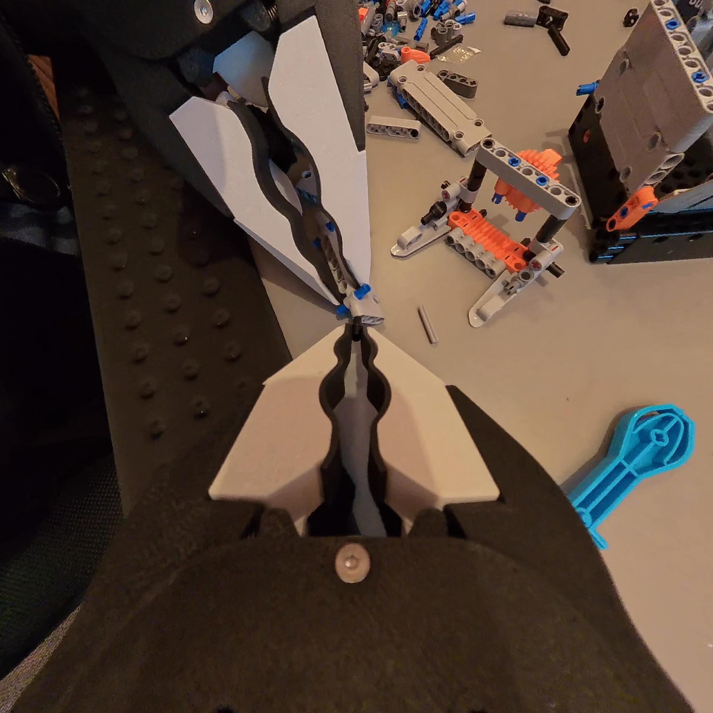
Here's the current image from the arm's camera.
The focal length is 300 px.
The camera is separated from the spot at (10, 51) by 20.3 cm.
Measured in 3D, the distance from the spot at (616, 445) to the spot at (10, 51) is 43.7 cm.
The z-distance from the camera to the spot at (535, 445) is 14.9 cm.
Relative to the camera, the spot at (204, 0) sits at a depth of 9.5 cm.
